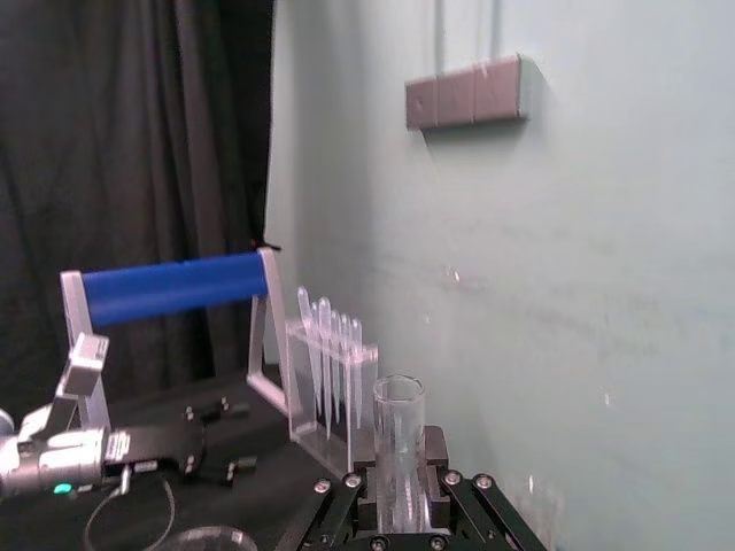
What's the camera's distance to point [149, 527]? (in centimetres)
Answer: Approximately 55.5 cm
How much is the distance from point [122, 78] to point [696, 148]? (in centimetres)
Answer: Approximately 119.0 cm
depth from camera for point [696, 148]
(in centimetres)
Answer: Approximately 56.3 cm
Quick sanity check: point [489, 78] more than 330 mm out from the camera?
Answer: Yes
